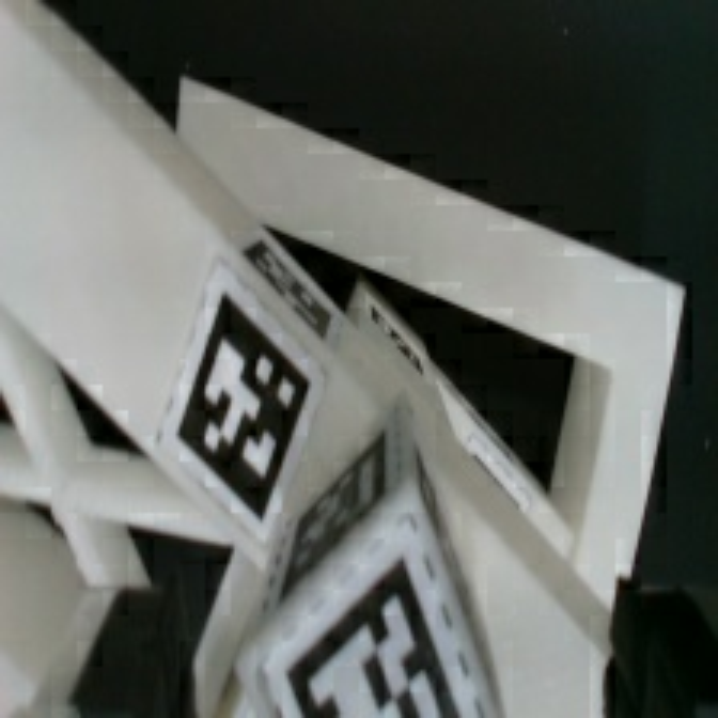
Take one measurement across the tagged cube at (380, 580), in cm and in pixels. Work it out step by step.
Real span ≈ 2.9 cm
Endpoints: (263, 614), (451, 560)
Span in the image = sqrt((451 - 263)^2 + (614 - 560)^2) = 196 px
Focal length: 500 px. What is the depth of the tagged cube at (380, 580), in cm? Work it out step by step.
Depth = focal length * real span / span in the image = 500 * 2.9 / 196 = 7.4 cm
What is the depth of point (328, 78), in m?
0.187
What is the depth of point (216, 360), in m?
0.102
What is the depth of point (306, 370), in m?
0.102
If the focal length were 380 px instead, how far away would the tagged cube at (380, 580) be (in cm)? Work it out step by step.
Depth = focal length * real span / span in the image = 380 * 2.9 / 196 = 5.6 cm
